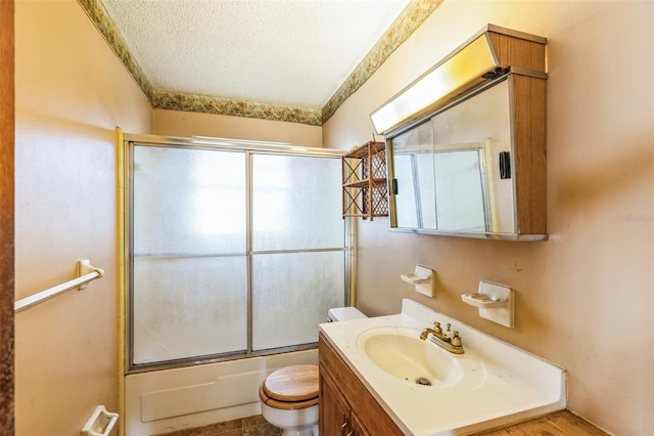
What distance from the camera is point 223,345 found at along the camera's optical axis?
199 cm

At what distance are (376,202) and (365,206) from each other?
184 mm

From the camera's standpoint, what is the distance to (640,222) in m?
0.64

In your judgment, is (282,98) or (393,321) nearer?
(393,321)

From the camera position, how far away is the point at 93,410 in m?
1.38

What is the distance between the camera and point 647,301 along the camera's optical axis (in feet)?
2.07

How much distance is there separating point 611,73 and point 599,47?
0.08 metres

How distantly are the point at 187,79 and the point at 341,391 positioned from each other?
2.39 meters

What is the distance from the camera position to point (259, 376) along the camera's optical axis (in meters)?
2.01

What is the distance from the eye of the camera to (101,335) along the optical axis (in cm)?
148

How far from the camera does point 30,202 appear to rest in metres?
0.92

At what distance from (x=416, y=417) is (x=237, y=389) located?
1.64 m

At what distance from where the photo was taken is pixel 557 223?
815 mm

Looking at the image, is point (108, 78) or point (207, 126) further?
point (207, 126)

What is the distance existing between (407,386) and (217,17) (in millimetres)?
1932

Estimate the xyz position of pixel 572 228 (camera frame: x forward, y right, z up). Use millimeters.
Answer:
(777, 669, -29)

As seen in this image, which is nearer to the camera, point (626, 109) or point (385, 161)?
point (626, 109)

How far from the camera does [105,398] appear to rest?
60.4 inches

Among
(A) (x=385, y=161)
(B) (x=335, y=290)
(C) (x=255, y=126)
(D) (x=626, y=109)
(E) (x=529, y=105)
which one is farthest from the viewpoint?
(C) (x=255, y=126)

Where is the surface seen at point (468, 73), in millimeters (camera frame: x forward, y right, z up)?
(921, 457, 467)

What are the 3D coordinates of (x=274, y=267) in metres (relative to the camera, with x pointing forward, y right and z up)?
(2.11, -0.39, -0.37)

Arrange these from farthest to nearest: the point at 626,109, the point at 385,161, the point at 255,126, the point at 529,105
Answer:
the point at 255,126 → the point at 385,161 → the point at 529,105 → the point at 626,109

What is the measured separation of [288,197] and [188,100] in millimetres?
1336
